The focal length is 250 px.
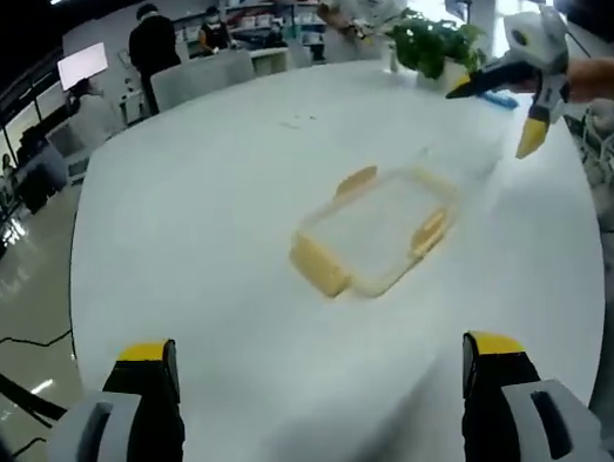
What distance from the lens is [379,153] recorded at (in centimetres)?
35.0

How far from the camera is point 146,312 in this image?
19.4cm

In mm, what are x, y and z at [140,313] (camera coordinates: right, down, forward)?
(-163, 80, 193)

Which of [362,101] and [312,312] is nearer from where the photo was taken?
[312,312]

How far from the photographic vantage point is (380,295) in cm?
19.2

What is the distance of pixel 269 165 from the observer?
34.7cm

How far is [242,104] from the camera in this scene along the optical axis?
2.003 feet

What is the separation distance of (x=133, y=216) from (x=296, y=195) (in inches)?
9.56

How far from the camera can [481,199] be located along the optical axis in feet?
0.862

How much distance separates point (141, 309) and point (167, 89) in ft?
2.794

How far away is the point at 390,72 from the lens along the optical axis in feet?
2.820

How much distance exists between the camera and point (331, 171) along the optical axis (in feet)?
1.061

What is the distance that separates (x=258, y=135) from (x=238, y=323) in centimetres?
34.9

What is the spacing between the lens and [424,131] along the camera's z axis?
40.9cm

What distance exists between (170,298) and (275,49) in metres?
3.117

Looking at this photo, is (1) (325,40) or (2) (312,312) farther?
(1) (325,40)

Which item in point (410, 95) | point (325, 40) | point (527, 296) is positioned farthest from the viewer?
point (325, 40)

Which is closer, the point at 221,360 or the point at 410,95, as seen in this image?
the point at 221,360

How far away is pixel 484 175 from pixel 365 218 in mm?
221

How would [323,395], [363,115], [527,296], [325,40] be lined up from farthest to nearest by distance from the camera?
1. [325,40]
2. [363,115]
3. [527,296]
4. [323,395]

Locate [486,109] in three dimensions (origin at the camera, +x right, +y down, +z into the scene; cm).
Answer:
(54.1, -36.5, 54.2)

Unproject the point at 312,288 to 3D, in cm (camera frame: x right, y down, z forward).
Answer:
(0.5, 4.8, 20.3)

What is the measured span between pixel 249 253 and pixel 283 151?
201 mm
